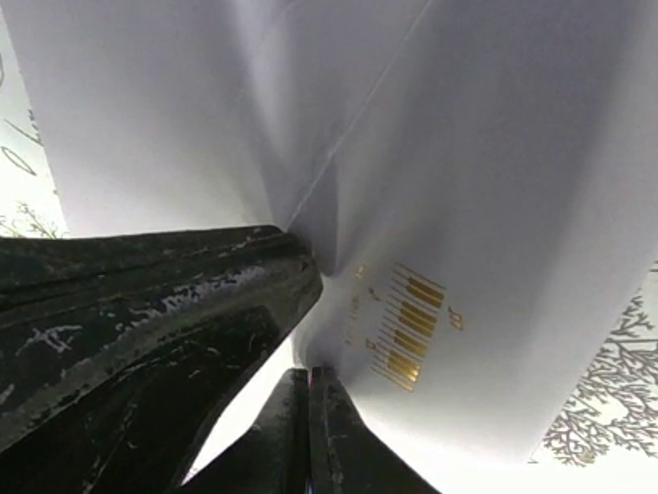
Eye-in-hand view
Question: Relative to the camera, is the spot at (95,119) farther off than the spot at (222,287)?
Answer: yes

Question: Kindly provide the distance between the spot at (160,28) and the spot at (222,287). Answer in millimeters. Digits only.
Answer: 41

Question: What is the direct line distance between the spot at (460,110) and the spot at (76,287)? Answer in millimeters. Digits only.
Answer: 54

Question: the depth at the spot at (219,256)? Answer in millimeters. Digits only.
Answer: 104

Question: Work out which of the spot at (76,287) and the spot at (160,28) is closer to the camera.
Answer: spot at (76,287)

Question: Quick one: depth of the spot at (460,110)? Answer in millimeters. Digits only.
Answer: 92

